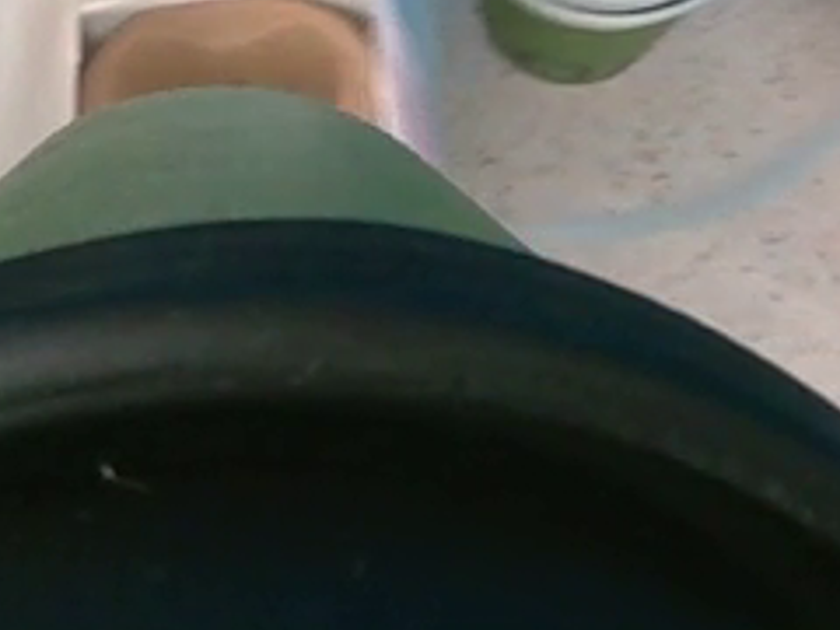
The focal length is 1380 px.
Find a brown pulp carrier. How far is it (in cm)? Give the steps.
Location: (215, 43)
Endpoints: (90, 50), (380, 61)
Size in the image = √((380 - 90)² + (61 - 50)²) = 290 px
True size ≈ 10.1 cm
Depth = focal length · true size / size in the image = 1380 · 10.1 / 290 = 48.1 cm
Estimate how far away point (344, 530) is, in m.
0.061
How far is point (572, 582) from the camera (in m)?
0.060
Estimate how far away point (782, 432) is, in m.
0.062
